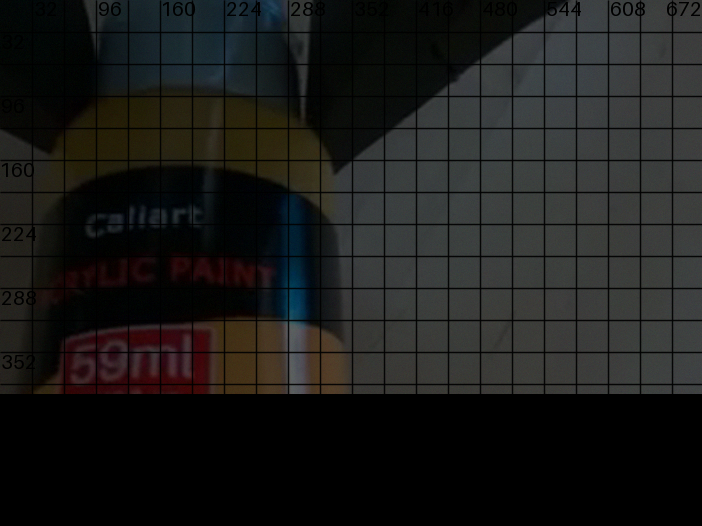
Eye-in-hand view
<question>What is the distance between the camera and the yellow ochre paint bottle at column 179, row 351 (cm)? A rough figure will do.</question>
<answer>Looks like 6 cm.</answer>
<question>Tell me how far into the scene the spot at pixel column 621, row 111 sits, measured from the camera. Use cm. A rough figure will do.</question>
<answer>Its depth is about 13 cm.</answer>
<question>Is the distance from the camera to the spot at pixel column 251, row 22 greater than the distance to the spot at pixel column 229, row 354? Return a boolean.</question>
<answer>True</answer>
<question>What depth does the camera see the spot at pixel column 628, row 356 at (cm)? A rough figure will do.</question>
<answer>Estimated at 10 cm.</answer>
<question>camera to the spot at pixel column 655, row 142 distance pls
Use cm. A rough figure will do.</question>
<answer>Somewhere near 12 cm.</answer>
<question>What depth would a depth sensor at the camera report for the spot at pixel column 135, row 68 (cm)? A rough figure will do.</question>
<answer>8 cm, roughly.</answer>
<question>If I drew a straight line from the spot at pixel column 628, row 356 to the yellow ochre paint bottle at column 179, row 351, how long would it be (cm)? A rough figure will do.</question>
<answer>They're about 6 cm apart.</answer>
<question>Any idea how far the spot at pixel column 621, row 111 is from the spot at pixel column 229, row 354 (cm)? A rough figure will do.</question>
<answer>~9 cm</answer>
